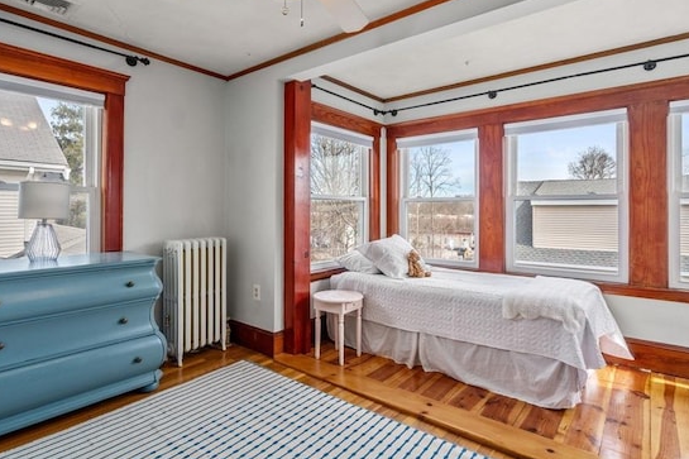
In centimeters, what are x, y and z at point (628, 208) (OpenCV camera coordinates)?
(230, -18, 307)

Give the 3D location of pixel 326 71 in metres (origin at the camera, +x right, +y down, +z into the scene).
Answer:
(-0.13, -1.22, 2.93)

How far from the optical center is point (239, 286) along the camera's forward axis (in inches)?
138

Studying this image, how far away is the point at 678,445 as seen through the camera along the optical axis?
200cm

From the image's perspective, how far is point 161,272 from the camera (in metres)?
3.19

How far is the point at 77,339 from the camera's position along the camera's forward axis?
2293 millimetres

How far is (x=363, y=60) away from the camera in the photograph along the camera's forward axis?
8.87 ft

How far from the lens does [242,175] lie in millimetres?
3450

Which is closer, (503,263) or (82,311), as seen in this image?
(82,311)

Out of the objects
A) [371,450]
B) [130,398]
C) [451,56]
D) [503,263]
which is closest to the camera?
[371,450]

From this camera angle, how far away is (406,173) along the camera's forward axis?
452cm

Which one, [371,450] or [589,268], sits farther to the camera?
[589,268]

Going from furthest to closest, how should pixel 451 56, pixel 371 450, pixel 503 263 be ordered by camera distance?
pixel 503 263, pixel 451 56, pixel 371 450

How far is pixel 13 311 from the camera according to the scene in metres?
2.05

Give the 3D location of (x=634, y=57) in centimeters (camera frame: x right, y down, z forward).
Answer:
(226, -134, 291)

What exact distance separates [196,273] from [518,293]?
2.42m

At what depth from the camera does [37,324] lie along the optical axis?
2.15 meters

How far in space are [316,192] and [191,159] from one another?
3.88 ft

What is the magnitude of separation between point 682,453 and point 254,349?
2852mm

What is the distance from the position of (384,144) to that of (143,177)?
8.56 feet

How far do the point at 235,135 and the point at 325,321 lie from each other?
6.30 ft

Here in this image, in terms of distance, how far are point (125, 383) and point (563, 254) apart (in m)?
3.57

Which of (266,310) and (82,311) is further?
(266,310)
